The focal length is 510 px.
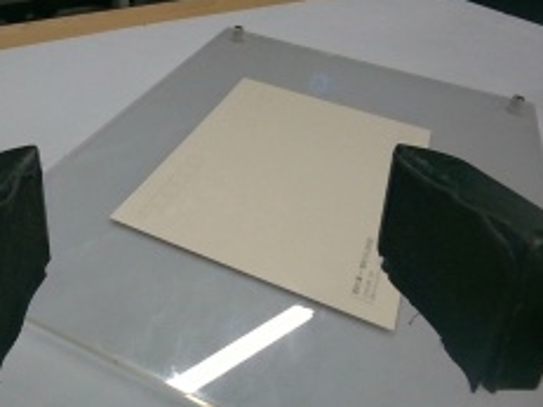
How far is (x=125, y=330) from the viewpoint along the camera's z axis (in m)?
0.185

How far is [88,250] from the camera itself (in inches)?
8.38

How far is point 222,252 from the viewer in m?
0.228

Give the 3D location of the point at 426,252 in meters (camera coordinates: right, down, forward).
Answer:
(0.027, 0.009, 0.097)

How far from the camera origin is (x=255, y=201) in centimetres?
26.3

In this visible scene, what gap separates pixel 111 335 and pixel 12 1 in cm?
177.5

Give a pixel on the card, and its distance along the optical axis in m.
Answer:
(280,194), 0.273 m

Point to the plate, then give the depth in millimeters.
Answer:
(156, 309), 196 millimeters

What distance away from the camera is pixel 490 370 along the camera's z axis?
0.085 meters

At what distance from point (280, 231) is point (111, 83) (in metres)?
0.178

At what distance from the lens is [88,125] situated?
29.3 cm

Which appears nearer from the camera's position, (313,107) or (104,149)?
(104,149)

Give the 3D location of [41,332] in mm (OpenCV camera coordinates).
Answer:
(-84, 48, 176)

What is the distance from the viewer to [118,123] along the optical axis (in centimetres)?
30.2

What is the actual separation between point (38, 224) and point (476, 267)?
77 millimetres

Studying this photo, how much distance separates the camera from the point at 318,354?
0.645 feet

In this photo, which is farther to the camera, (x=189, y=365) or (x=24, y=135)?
(x=24, y=135)

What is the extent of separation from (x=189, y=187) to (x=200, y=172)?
15 millimetres

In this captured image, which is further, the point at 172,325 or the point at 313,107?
the point at 313,107
